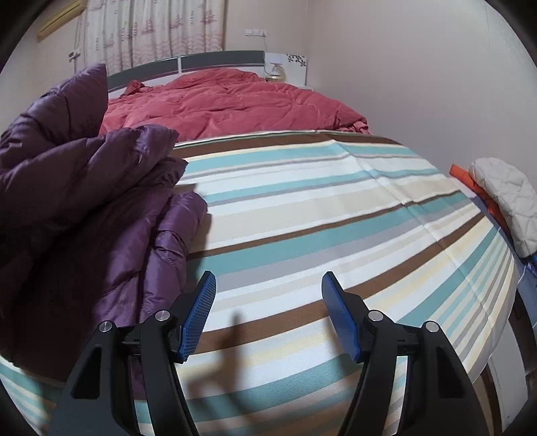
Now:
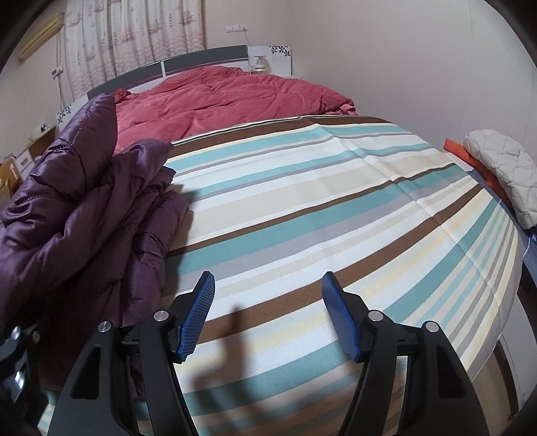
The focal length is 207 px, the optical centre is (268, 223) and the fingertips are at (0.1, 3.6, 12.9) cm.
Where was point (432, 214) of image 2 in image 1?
[438, 238]
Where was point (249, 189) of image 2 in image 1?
[269, 199]
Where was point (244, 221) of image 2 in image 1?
[264, 230]
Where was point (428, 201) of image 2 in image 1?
[434, 225]
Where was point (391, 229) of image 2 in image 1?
[401, 250]
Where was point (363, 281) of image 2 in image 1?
[377, 297]
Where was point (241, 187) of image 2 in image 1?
[260, 196]
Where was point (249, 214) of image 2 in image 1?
[269, 224]
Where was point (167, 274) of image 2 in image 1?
[187, 275]
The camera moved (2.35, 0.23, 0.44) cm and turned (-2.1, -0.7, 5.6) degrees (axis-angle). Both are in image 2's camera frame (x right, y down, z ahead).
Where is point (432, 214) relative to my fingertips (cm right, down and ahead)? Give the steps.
Match in image 1: (438, 238)
Lens distortion: too large to triangulate
Depth by eye ≈ 20.1 cm
Right of the camera ≈ 20.8 cm
Down from the camera ≈ -1.2 cm
From the fingertips = (right, down, depth) − fingertips = (20.8, -1.2, 20.1) − (0.1, 3.6, 12.9) = (20.7, -4.8, 7.2) cm
Between the fingers? no
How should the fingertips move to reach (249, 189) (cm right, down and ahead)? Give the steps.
Match in image 1: (269, 199)
Lens distortion: small
Without the rotation = (269, 199) rotated by (2.1, 0.7, -5.6) degrees = (269, 191)
Disparity in x = 269 − 249 = 20 px
Pixels from centre = 269 − 268 = 1 px
Depth = (focal length × move right − pixels from centre × move ahead) / disparity = (207 × 2.35 − 1 × 0.44) / 20 = (486.45 − 0.44) / 20 = 486.01 / 20 = 24.3 cm
Right of the camera = (x − centre x) × depth / focal length = (249 − 268) × 24.3 / 207 = -2.2 cm
Down from the camera = (y − centre y) × depth / focal length = (189 − 223) × 24.3 / 207 = -4.0 cm
From the fingertips = (right, down, depth) − fingertips = (-2.2, -4.0, 24.3) − (0.1, 3.6, 12.9) = (-2.3, -7.6, 11.4) cm
Between the fingers? no
